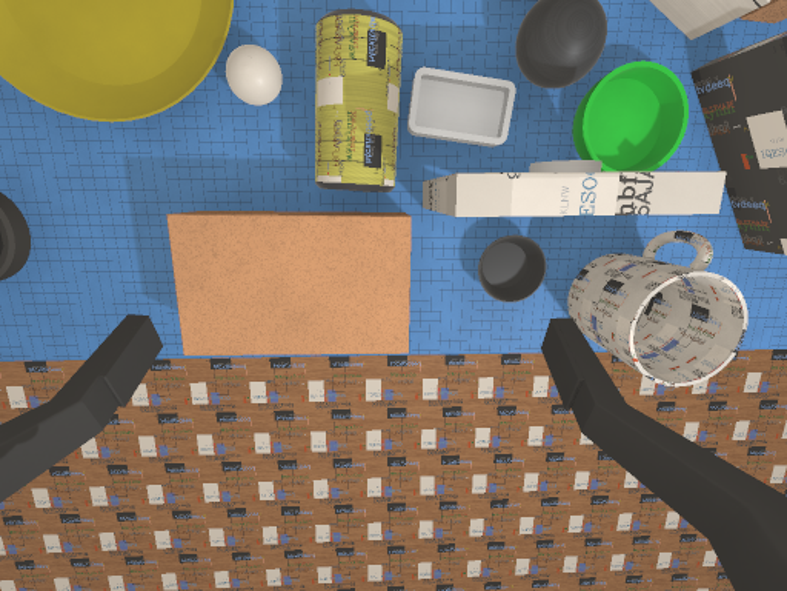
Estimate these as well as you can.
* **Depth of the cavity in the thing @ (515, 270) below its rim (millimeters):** 22mm
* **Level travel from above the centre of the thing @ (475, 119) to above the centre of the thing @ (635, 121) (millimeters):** 148mm
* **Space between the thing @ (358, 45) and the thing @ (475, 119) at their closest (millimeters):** 12mm
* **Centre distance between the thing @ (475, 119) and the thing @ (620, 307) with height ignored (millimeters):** 239mm
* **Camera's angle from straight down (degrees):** 14 deg
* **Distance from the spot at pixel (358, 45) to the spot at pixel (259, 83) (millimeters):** 84mm
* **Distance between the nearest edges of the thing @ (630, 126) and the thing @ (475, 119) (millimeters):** 59mm
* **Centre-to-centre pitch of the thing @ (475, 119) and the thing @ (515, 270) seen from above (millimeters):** 147mm
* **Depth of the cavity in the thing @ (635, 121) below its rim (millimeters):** 23mm
